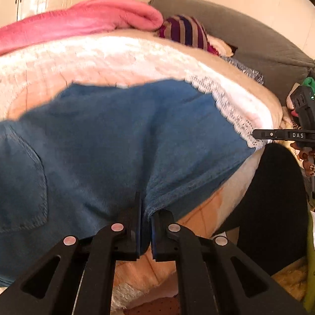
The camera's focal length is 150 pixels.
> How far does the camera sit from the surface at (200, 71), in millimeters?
Around 435 mm
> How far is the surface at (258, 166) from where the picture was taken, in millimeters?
Around 255 mm
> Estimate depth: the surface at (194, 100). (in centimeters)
Around 24.1 cm
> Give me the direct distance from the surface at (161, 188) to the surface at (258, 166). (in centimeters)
Around 23.2 cm
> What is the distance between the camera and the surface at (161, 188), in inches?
Around 5.3 in
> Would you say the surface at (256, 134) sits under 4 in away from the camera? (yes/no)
No
